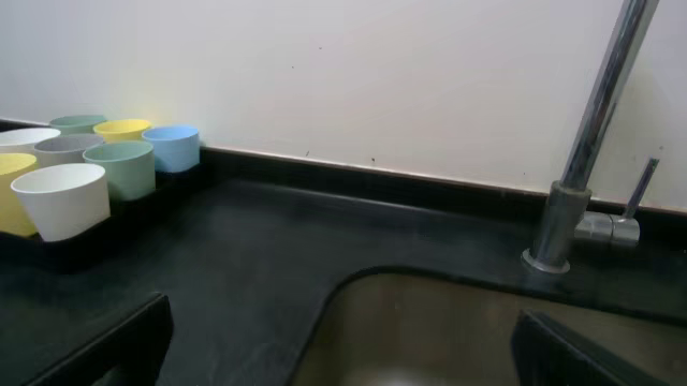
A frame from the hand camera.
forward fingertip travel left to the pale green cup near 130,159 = 31.4 centimetres
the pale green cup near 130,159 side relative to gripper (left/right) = left
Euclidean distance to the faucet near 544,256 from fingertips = 37.5 centimetres
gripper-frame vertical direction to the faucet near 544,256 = down
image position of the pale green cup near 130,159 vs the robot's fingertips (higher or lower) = higher
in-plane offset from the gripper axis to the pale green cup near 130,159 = left 25.9 centimetres; down 8.2 centimetres
